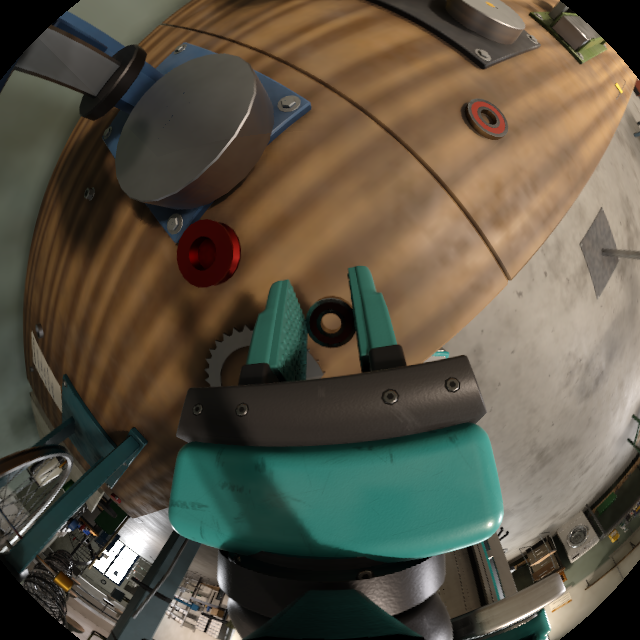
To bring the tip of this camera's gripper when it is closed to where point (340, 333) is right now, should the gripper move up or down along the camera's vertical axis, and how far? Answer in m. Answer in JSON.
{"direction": "down", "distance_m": 0.019}

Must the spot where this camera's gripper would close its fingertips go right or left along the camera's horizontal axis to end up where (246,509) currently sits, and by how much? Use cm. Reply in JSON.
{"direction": "left", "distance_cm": 2.1}

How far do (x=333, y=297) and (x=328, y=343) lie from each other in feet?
0.09

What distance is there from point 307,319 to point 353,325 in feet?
0.09

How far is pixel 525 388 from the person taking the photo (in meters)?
1.06

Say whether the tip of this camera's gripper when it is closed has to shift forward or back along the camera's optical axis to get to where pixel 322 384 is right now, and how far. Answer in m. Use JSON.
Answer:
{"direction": "back", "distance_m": 0.064}

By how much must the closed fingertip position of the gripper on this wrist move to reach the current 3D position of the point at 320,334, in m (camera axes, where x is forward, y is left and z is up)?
(0.010, 0.003, -0.019)

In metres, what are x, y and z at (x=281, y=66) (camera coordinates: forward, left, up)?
(0.146, 0.039, 0.260)

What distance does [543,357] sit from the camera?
1004 mm

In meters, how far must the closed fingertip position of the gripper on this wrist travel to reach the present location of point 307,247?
0.08

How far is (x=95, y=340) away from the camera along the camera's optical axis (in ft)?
0.84

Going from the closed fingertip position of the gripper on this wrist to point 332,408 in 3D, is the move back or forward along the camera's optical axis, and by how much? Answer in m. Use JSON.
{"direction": "back", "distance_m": 0.069}

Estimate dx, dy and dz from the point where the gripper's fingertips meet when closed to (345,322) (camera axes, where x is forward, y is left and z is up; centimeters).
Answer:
(0.6, -1.2, -1.2)

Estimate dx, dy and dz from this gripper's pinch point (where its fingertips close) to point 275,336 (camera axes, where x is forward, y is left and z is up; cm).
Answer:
(-3.7, 2.1, -1.7)

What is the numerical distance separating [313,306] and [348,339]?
0.091 ft

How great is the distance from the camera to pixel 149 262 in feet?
0.70

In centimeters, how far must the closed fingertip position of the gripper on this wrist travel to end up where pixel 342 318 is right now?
1.5

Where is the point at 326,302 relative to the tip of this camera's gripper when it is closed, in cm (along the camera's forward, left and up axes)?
(0.5, -0.1, -0.1)

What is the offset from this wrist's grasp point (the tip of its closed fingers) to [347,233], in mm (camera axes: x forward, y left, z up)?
(54, -19, 59)

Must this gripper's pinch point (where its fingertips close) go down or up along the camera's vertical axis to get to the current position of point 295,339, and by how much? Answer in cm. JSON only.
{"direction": "down", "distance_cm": 2.0}
